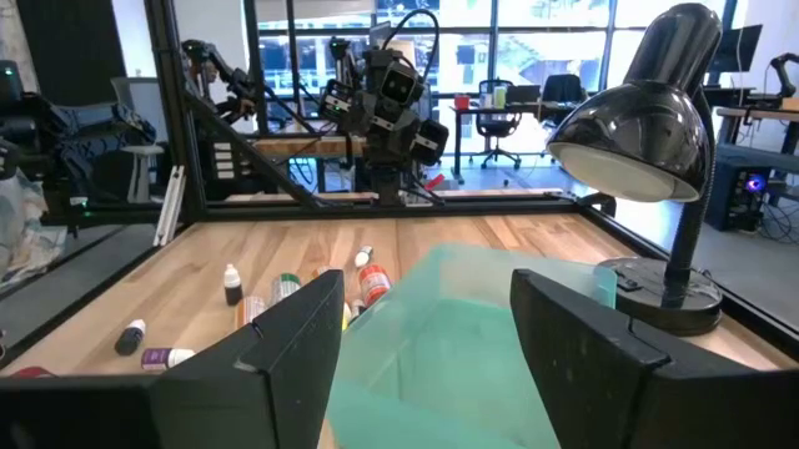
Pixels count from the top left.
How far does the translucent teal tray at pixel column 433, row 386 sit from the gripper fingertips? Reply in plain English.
Around 26.4 centimetres to the translucent teal tray.

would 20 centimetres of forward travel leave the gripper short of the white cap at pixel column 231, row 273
yes

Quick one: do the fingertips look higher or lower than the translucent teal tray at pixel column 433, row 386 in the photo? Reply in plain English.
In the photo, the fingertips appear higher than the translucent teal tray at pixel column 433, row 386.

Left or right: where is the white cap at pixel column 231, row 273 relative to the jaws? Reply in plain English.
Left.

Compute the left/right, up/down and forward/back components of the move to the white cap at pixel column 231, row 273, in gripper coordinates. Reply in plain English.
Shift 20.7 centimetres left, 16.5 centimetres down and 32.9 centimetres forward.

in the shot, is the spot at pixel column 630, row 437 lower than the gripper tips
Yes.

